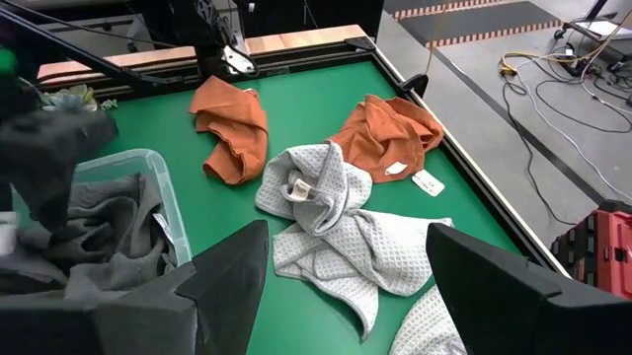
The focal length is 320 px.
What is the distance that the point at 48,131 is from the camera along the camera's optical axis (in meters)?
0.192

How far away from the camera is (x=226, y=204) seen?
50.1 centimetres

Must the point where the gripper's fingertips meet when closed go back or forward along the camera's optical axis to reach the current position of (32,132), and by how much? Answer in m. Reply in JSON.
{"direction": "forward", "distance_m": 0.080}

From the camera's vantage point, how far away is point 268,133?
61.1 centimetres

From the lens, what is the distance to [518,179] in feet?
5.682

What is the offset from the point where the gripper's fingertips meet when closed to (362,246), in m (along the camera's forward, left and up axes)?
(0.317, -0.046, -0.070)

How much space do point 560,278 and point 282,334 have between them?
374 mm

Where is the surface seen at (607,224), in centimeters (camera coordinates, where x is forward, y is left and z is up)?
(110.4, -99.7, -15.7)

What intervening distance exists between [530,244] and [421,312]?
20.6 cm

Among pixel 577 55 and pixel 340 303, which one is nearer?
pixel 340 303

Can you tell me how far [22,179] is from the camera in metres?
0.205

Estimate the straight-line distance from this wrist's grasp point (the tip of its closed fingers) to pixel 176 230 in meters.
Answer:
0.252

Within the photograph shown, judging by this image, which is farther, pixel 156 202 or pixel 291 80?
pixel 291 80

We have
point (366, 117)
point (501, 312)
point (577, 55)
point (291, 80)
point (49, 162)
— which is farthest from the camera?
point (577, 55)

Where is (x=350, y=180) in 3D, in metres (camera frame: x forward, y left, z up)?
(0.493, -0.046, -0.003)

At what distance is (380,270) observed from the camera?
412 millimetres

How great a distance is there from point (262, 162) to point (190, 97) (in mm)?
270

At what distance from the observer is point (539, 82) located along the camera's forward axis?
234.7 centimetres

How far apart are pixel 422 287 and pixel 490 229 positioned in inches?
6.24

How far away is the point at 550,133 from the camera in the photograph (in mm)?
1990

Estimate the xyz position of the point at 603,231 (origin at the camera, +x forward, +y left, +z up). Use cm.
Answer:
(110.3, -98.2, -18.0)

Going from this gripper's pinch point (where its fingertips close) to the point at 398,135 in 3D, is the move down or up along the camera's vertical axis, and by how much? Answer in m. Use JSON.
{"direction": "up", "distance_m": 0.092}

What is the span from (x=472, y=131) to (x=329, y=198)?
1.822 meters

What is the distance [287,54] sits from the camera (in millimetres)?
773

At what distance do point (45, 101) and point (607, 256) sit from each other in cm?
149.8

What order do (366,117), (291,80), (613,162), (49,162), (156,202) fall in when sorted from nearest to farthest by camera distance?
(49,162)
(156,202)
(366,117)
(291,80)
(613,162)

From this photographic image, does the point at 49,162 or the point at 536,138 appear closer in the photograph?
the point at 49,162
